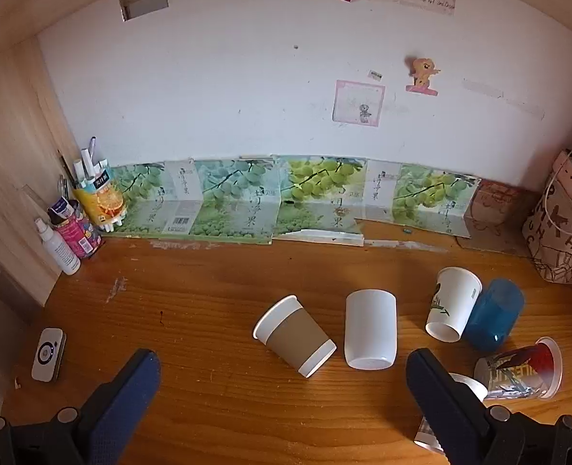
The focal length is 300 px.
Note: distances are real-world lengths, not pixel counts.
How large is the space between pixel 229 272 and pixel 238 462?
280 mm

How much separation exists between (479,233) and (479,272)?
9.9 cm

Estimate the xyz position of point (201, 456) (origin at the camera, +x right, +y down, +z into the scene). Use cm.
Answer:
(-10.0, 25.9, 26.1)

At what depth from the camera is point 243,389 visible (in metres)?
0.323

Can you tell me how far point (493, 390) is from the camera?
0.251 metres

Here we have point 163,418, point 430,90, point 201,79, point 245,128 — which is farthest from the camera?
point 245,128

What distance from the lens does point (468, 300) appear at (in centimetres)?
33.1

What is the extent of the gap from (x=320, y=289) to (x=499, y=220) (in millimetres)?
422

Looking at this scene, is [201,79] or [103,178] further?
[103,178]

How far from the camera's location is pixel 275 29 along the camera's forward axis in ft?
1.110

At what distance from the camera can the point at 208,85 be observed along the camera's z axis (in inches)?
16.10

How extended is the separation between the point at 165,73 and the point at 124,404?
46.7 centimetres

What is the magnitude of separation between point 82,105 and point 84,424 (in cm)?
58.3

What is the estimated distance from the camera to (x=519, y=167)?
41.0 cm

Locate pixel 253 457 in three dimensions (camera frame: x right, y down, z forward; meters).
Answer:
(-0.037, 0.253, 0.263)

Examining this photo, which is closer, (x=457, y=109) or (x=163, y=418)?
(x=163, y=418)

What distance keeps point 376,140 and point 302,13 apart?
0.230 metres

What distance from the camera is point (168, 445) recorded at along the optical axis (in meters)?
0.268

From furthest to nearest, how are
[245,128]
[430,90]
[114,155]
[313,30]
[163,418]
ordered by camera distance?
1. [114,155]
2. [245,128]
3. [430,90]
4. [313,30]
5. [163,418]

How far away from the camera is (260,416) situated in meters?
0.298

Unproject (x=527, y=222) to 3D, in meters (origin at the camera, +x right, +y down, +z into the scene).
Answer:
(0.511, -0.039, 0.471)

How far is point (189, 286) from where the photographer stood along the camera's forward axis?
436 millimetres
